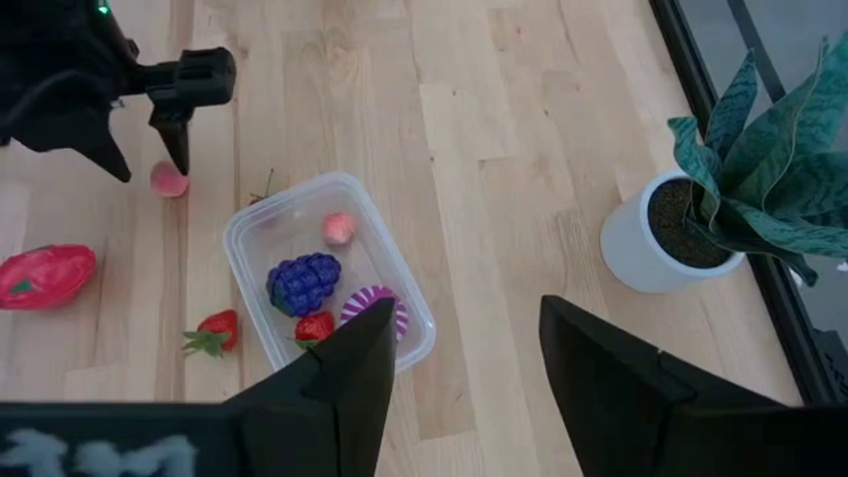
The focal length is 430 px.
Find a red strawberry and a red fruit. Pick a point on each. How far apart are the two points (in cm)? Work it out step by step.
Red strawberry: at (213, 339), depth ≈ 33.5 cm
Red fruit: at (45, 273), depth ≈ 33.0 cm
Gap across the image ≈ 14.0 cm
Depth gap = 33.5 - 33.0 = 0.5 cm
Total distance = √(gap across the image² + depth gap²) = √(14.0² + 0.5²) = 14.0 cm
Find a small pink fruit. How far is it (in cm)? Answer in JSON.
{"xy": [168, 183], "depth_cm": 38.3}
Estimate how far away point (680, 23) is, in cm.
49.6
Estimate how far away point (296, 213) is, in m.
0.40
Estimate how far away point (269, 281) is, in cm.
34.2
